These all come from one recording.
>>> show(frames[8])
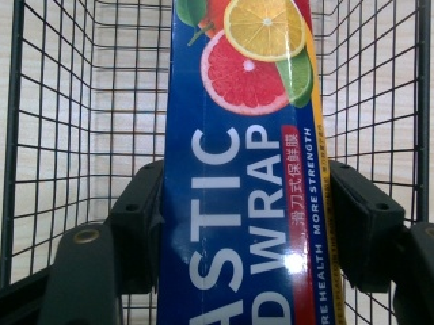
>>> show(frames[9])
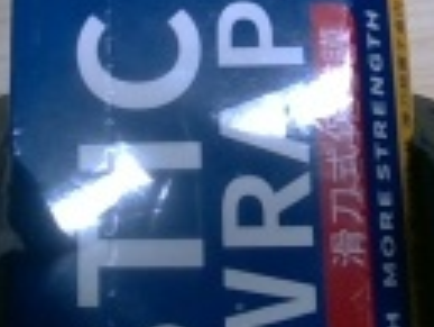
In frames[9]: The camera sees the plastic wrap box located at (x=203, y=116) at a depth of 8.2 centimetres.
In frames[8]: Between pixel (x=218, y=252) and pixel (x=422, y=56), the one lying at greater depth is pixel (x=422, y=56).
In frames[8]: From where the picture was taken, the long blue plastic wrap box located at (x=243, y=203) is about 7.4 centimetres away.
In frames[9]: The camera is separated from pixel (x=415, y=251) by 8.8 centimetres.
